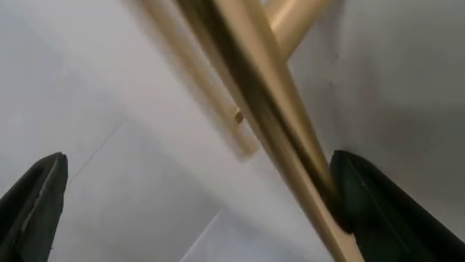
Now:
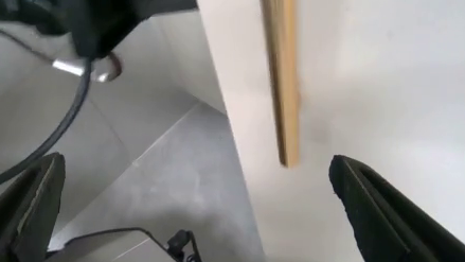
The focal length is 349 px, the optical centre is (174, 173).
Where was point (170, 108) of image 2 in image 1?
[196, 215]
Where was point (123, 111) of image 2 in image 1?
[141, 236]
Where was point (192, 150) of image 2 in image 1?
out of view
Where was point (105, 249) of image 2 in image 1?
out of view
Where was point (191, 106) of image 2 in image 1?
[221, 206]
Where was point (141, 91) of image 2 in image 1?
[157, 211]
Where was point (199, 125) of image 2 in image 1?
[233, 231]
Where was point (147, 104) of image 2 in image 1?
[168, 220]
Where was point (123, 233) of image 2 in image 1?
out of view
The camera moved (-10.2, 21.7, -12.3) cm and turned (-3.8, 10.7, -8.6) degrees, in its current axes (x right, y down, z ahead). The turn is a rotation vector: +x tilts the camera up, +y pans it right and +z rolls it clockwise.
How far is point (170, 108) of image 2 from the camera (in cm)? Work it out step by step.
In image 1: (196, 215)
Lens distortion: small
With the camera's turn undone = (196, 215) rotated by (3.8, -10.7, 8.6) degrees = (126, 190)
Disparity in y = 190 - 108 = 82 px
Pixels from centre = 190 - 173 = 17 px
Depth = (focal length × move down - pixels from centre × move ahead) / disparity = (349 × 21.7 - 17 × (-12.3)) / 82 = (7573.3 - (-209.1)) / 82 = 7782.4 / 82 = 94.9 cm
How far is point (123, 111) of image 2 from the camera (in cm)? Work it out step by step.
In image 1: (141, 236)
Lens distortion: small
With the camera's turn undone = (141, 236) rotated by (3.8, -10.7, 8.6) degrees = (66, 204)
Disparity in y = 204 - 111 = 93 px
Pixels from centre = 204 - 173 = 31 px
Depth = (focal length × move down - pixels from centre × move ahead) / disparity = (349 × 21.7 - 31 × (-12.3)) / 93 = (7573.3 - (-381.3)) / 93 = 7954.6 / 93 = 85.5 cm
